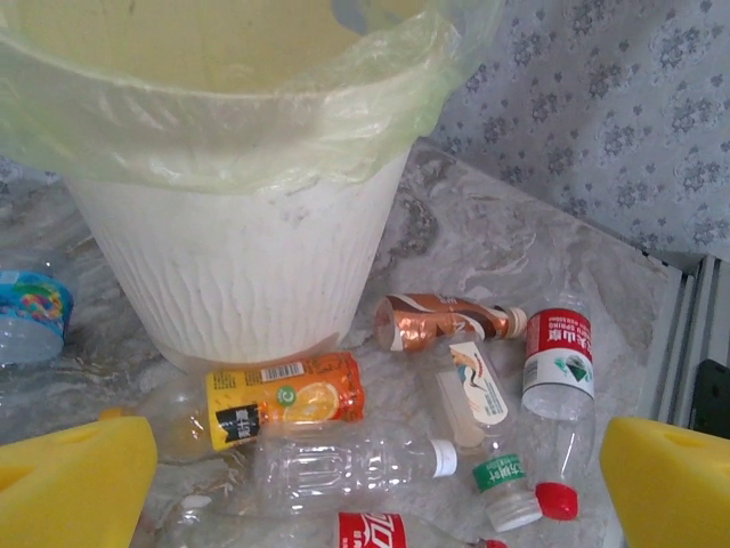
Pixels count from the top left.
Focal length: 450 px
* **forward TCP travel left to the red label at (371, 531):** 12.7 cm
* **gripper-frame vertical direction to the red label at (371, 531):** down
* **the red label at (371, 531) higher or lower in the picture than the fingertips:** lower
